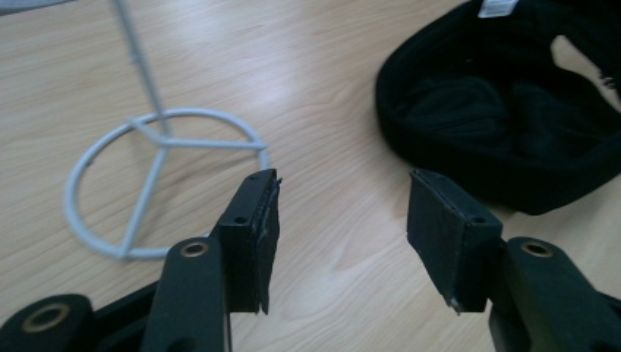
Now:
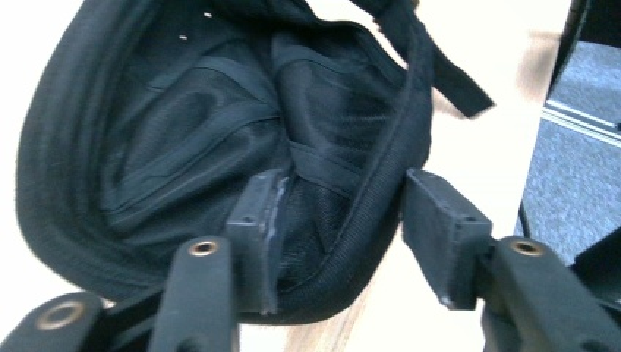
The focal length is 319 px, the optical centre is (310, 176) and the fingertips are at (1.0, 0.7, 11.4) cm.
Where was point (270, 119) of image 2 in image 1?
[505, 120]
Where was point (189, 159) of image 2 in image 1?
[449, 122]
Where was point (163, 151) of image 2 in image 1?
[432, 114]
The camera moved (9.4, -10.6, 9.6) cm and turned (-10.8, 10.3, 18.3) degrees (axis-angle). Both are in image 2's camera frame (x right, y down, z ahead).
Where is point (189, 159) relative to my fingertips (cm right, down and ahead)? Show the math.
In image 1: (449, 122)
Lens distortion: small
With the camera's turn undone = (449, 122) rotated by (10.8, -10.3, -18.3) degrees = (359, 30)
Parallax in x = 359 − 189 = 170 px
Pixels from centre = 359 − 310 = 49 px
Depth = (focal length × move right − pixels from centre × move ahead) ÷ parallax = (319 × 9.4 − 49 × 9.6) ÷ 170 = (2998.6 − 470.4) ÷ 170 = 2528.2 ÷ 170 = 14.9 cm
Right of the camera = (x − centre x) × depth ÷ focal length = (189 − 310) × 14.9 ÷ 319 = -5.7 cm
Down from the camera = (y − centre y) × depth ÷ focal length = (159 − 176) × 14.9 ÷ 319 = -0.8 cm
From the fingertips = (right, down, depth) − fingertips = (-5.7, -0.8, 14.9) − (1.0, 0.7, 11.4) = (-6.7, -1.5, 3.5) cm
If I closed now, would that point be between the fingertips? no
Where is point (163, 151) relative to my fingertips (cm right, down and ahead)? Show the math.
In image 1: (432, 114)
Lens distortion: small
With the camera's turn undone = (432, 114) rotated by (10.8, -10.3, -18.3) degrees = (341, 26)
Parallax in x = 341 − 163 = 178 px
Pixels from centre = 341 − 310 = 31 px
Depth = (focal length × move right − pixels from centre × move ahead) ÷ parallax = (319 × 9.4 − 31 × 9.6) ÷ 178 = (2998.6 − 297.6) ÷ 178 = 2701 ÷ 178 = 15.2 cm
Right of the camera = (x − centre x) × depth ÷ focal length = (163 − 310) × 15.2 ÷ 319 = -7.0 cm
Down from the camera = (y − centre y) × depth ÷ focal length = (151 − 176) × 15.2 ÷ 319 = -1.2 cm
From the fingertips = (right, down, depth) − fingertips = (-7.0, -1.2, 15.2) − (1.0, 0.7, 11.4) = (-8.0, -1.9, 3.8) cm
If I closed now, would that point be between the fingertips? no
